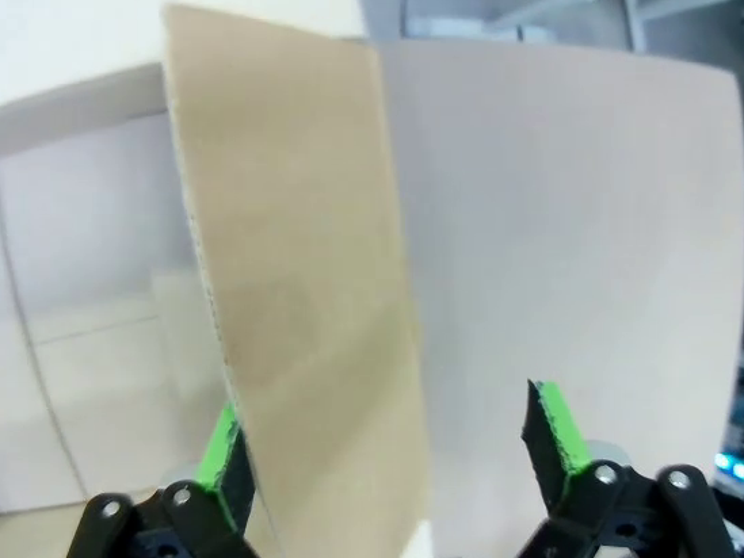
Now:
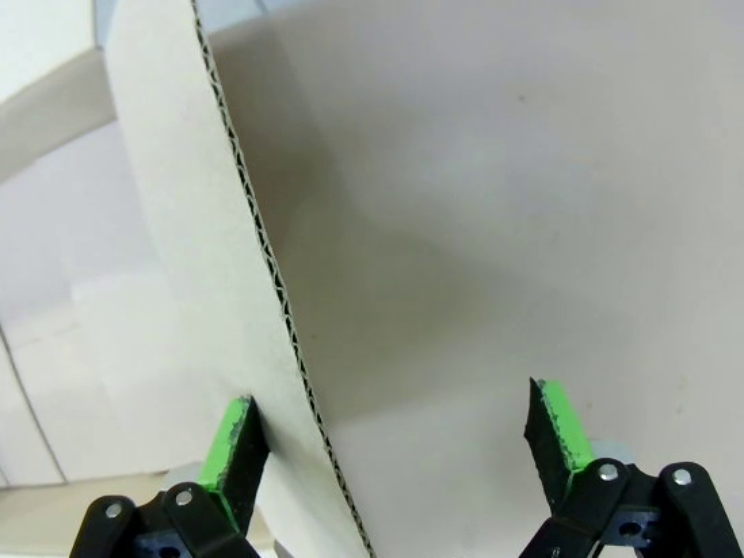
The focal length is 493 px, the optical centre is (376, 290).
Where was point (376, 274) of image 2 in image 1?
[457, 285]
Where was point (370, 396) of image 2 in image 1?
[437, 389]
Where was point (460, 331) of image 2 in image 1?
[508, 334]
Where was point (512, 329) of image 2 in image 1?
[542, 334]
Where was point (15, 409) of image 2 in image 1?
[31, 419]
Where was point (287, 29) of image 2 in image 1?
[415, 63]
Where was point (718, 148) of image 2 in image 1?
[674, 211]
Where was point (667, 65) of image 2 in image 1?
[653, 149]
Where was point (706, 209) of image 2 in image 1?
[663, 253]
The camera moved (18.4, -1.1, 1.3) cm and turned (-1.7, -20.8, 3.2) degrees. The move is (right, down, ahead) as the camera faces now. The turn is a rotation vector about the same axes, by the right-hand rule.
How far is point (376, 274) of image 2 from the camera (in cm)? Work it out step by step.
In image 1: (457, 285)
Lens distortion: small
Without the rotation = (457, 285) rotated by (1.7, 20.8, -3.2) degrees = (661, 258)
Parallax in x = 661 - 376 = 285 px
Pixels from centre = 661 - 376 = 285 px
Depth = (focal length * move right - pixels from centre * move ahead) / parallax = (493 * 18.4 - 285 * 1.3) / 285 = (9071.2 - 370.5) / 285 = 8700.7 / 285 = 30.5 cm
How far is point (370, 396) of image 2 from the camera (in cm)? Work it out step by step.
In image 1: (437, 389)
Lens distortion: small
Without the rotation = (437, 389) rotated by (1.7, 20.8, -3.2) degrees = (641, 376)
Parallax in x = 641 - 370 = 271 px
Pixels from centre = 641 - 376 = 265 px
Depth = (focal length * move right - pixels from centre * move ahead) / parallax = (493 * 18.4 - 265 * 1.3) / 271 = (9071.2 - 344.5) / 271 = 8726.7 / 271 = 32.2 cm
